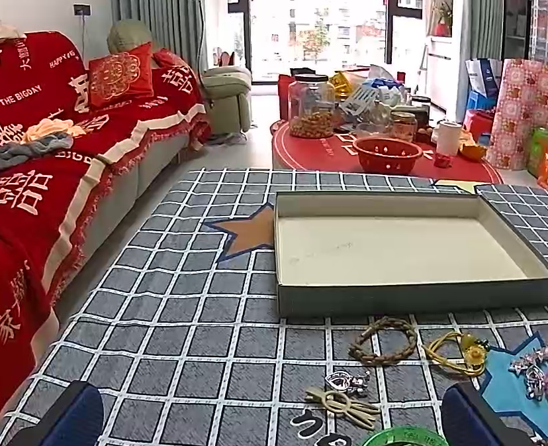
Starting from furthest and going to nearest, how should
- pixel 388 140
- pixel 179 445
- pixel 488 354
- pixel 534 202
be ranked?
pixel 388 140 > pixel 534 202 > pixel 488 354 > pixel 179 445

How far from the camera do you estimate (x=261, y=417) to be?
0.26 m

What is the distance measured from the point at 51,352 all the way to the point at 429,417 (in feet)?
1.02

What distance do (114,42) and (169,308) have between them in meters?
2.67

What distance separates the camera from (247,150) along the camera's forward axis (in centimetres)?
273.8

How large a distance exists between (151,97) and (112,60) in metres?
0.38

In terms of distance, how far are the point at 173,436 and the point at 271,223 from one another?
1.052ft

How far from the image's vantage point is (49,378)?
0.28 metres

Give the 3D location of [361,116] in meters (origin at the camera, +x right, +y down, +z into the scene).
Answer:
(0.308, -0.378, 1.393)

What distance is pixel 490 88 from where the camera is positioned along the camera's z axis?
2.85 metres

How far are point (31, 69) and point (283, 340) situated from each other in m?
2.02

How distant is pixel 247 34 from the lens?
14.814ft

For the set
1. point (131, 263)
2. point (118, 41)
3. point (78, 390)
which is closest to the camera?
point (78, 390)

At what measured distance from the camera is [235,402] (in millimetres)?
270

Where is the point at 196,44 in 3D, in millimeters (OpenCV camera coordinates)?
(-658, -1559, 3278)

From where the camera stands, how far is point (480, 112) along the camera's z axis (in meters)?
2.73

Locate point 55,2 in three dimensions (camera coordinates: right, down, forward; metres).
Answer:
(-1.464, -1.547, 2.216)

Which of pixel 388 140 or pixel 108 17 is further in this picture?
pixel 108 17

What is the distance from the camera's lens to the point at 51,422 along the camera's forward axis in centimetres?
7.6

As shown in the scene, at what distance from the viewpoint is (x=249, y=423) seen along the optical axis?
0.25m

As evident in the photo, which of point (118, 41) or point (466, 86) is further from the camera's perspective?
point (466, 86)

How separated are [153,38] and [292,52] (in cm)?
191.5

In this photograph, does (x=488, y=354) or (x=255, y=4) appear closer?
(x=488, y=354)
